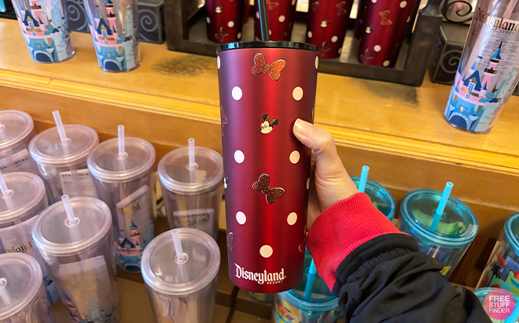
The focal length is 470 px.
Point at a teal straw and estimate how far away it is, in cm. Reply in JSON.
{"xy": [441, 206], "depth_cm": 55.7}
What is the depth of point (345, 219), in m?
0.51
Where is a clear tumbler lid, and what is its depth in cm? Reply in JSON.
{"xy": [185, 272], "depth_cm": 55.9}
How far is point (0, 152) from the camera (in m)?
0.67
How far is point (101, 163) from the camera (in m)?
0.64
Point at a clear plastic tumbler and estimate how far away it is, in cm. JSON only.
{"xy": [126, 195], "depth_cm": 64.4}
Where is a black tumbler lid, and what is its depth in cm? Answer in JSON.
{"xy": [267, 46], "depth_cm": 41.2}
